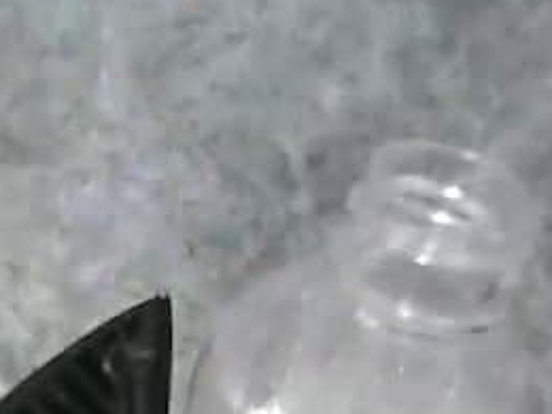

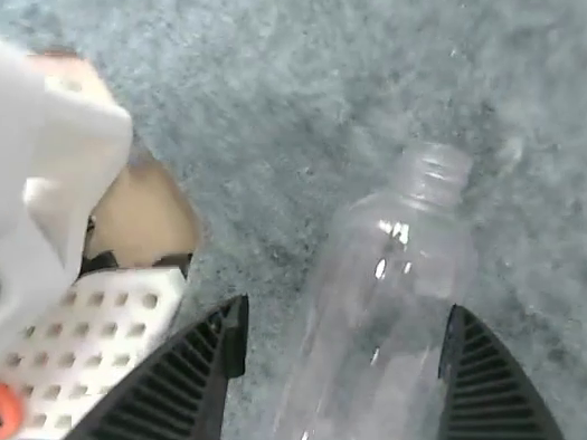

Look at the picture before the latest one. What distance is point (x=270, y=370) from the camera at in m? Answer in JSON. {"value_m": 0.127}
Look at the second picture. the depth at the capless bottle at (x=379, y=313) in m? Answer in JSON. {"value_m": 0.159}
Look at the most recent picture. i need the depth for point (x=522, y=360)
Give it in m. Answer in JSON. {"value_m": 0.159}
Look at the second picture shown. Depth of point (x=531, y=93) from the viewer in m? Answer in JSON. {"value_m": 0.154}
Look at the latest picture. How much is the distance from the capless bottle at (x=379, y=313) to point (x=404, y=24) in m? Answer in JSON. {"value_m": 0.090}
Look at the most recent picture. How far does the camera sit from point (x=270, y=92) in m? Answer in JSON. {"value_m": 0.162}
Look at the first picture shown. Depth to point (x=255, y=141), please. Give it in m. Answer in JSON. {"value_m": 0.123}
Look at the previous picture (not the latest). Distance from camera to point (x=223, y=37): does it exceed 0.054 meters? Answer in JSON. {"value": true}
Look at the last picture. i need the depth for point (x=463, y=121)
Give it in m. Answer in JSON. {"value_m": 0.156}
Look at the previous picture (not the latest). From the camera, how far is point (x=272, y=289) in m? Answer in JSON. {"value_m": 0.128}
